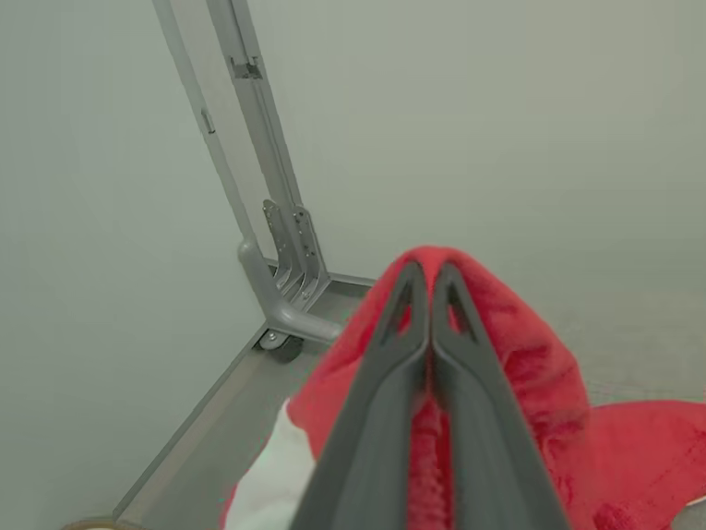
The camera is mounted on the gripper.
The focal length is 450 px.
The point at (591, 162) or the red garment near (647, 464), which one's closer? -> red garment near (647, 464)
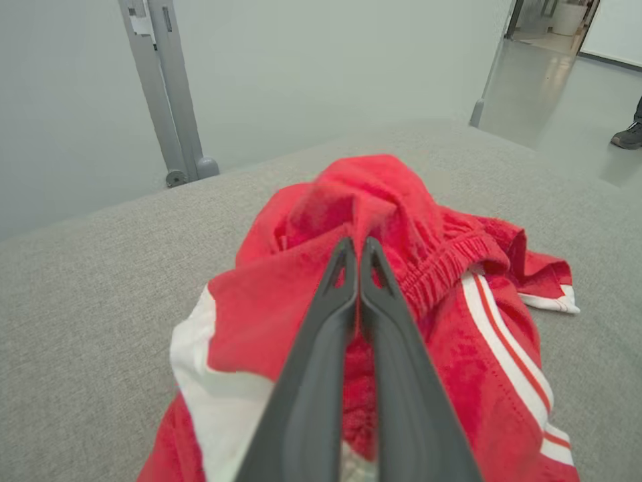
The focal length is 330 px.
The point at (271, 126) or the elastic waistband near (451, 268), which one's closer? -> elastic waistband near (451, 268)
